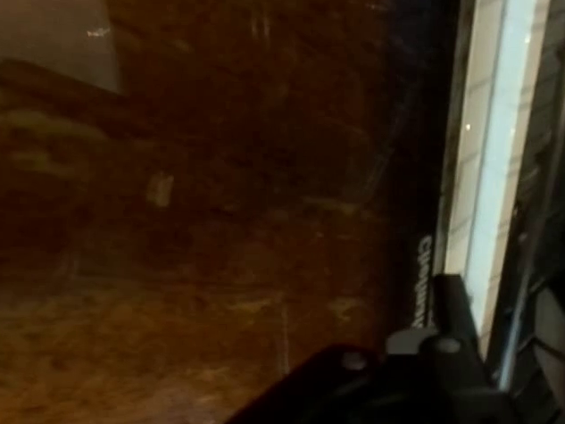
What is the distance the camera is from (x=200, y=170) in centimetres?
15.1

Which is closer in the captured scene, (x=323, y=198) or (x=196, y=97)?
(x=196, y=97)

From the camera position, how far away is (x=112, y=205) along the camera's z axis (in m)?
0.139

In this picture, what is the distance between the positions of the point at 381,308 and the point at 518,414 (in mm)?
136

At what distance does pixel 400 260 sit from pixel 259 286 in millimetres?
67

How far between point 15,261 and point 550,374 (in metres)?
0.116

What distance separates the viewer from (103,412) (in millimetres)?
156

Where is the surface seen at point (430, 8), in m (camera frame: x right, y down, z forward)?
(0.043, -0.059, 0.189)

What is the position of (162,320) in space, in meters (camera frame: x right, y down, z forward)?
(-0.028, 0.026, 0.158)

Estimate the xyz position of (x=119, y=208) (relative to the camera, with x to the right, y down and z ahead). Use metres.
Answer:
(-0.033, -0.001, 0.140)

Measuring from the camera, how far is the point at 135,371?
0.520ft

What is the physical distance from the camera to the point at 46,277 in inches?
5.28

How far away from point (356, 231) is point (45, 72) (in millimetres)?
107

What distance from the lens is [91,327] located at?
14.5 centimetres

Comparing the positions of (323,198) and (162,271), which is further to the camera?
(323,198)

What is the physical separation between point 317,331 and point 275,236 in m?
0.045

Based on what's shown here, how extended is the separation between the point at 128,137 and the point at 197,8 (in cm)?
2.9

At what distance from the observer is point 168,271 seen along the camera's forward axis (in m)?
0.155

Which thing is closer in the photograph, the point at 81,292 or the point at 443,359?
the point at 443,359

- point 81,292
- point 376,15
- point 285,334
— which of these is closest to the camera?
point 81,292

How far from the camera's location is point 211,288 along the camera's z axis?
0.166m

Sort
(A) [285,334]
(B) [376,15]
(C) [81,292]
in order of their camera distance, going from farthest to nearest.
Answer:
(A) [285,334], (B) [376,15], (C) [81,292]

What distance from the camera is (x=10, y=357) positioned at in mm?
135
